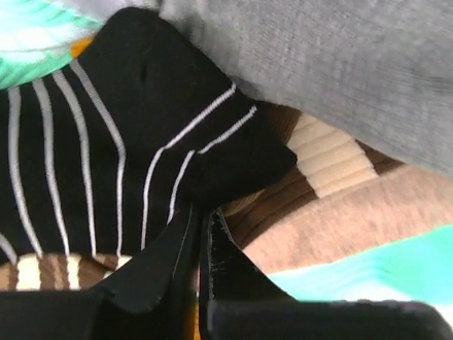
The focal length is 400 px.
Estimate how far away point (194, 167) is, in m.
0.132
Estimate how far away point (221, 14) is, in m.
0.106
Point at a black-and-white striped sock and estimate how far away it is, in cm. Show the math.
Position in the image: (80, 159)
Endpoints: (37, 79), (125, 253)
Size in the image = √((125 − 37)² + (253 − 79)²) = 195 px
Physical size ≈ 7.6 cm
Depth = focal length × physical size ÷ size in the image = 400 × 7.6 ÷ 195 = 15.6 cm
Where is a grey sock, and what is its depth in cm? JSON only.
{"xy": [342, 14], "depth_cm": 9.4}
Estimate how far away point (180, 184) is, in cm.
13.5
